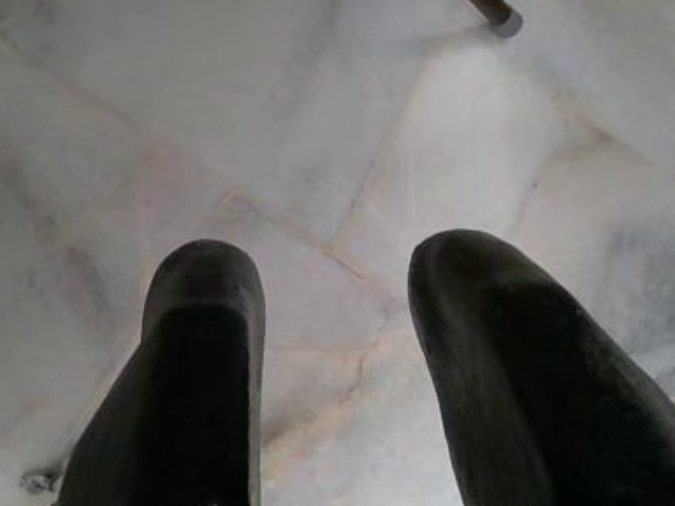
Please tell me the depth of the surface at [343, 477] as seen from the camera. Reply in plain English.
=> Somewhere near 65 cm.
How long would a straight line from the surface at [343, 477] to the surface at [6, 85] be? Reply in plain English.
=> 48 cm
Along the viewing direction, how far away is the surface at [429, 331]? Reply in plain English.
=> Close to 10 cm.
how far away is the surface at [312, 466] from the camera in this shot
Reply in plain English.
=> Somewhere near 65 cm.
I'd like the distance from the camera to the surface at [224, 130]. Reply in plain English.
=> Somewhere near 66 cm.
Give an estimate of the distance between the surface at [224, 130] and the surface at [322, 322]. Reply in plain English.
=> I get 20 cm.
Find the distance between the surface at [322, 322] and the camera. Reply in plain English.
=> I'd estimate 66 cm.
